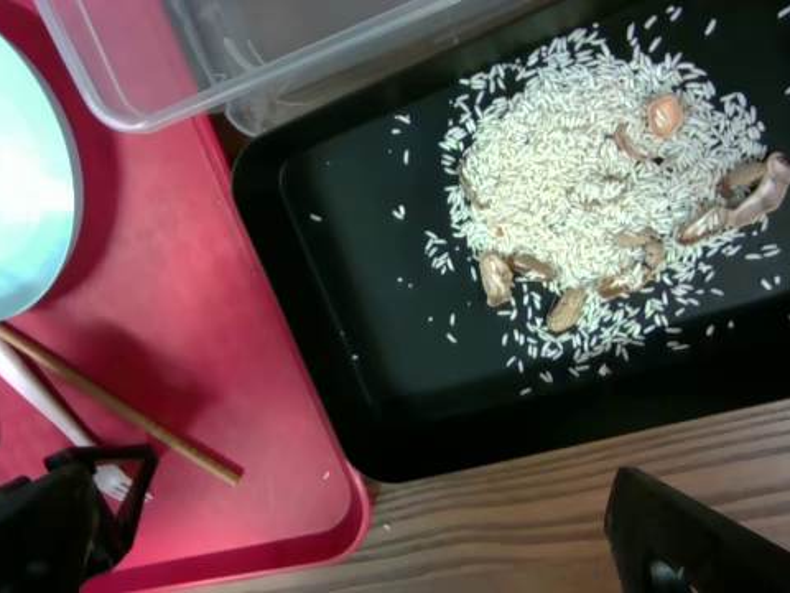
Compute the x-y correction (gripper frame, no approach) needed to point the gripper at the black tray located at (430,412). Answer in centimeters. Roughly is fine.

To center the black tray located at (430,412) on the tool axis, the gripper moves 4 centimeters to the right and 11 centimeters down.

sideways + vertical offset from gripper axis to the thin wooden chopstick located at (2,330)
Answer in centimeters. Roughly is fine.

It's 23 centimeters to the left and 9 centimeters down.

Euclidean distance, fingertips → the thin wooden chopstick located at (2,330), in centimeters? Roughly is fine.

The gap is 34 centimeters.

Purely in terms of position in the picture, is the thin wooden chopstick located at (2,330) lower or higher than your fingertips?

The thin wooden chopstick located at (2,330) is higher in the picture.

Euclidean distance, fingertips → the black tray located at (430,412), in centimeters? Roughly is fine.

The gap is 21 centimeters.

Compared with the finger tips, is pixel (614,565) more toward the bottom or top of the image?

Pixel (614,565) is nearer the bottom of the image than the finger tips.

